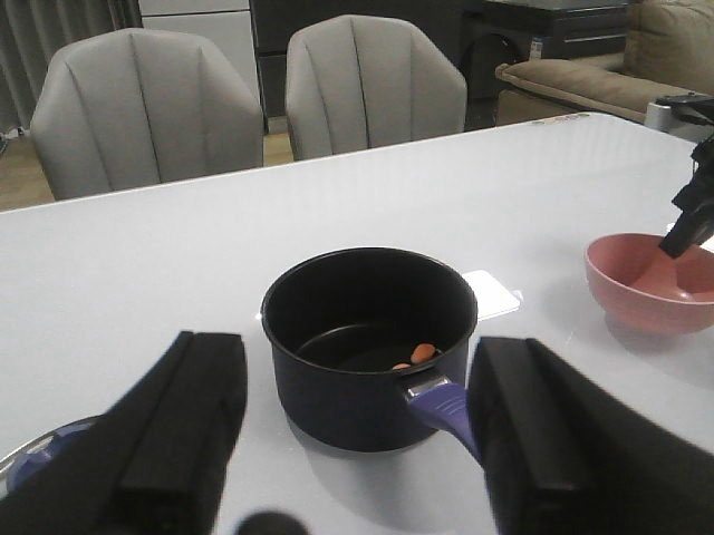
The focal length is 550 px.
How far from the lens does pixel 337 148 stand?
1.329m

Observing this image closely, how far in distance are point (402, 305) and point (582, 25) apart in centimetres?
167.5

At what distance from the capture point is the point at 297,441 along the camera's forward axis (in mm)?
423

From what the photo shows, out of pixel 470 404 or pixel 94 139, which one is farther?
pixel 94 139

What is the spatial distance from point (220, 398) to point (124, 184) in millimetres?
1201

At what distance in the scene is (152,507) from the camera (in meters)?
0.076

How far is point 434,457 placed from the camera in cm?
40.3

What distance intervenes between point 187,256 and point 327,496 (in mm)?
382

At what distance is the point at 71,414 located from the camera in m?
0.459

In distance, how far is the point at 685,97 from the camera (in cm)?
51.1

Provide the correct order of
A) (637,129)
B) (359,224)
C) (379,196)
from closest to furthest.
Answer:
(359,224) < (379,196) < (637,129)

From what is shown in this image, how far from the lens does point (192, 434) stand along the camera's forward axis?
0.084 metres

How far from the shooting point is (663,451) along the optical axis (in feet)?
0.240

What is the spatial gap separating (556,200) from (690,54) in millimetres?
1171

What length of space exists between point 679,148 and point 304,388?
2.710 ft

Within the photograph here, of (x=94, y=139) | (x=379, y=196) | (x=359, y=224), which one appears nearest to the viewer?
(x=359, y=224)

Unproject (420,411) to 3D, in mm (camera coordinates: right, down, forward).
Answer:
(39, 104, 344)

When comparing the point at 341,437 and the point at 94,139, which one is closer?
the point at 341,437

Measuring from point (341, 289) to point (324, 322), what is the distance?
0.039 metres

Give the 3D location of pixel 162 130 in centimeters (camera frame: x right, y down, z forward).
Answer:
(-42.4, -24.8, 120.2)

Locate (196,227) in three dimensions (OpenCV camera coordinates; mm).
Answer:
(-216, -23, 741)

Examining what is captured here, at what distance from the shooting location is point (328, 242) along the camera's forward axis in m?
0.696

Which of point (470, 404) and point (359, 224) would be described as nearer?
point (470, 404)
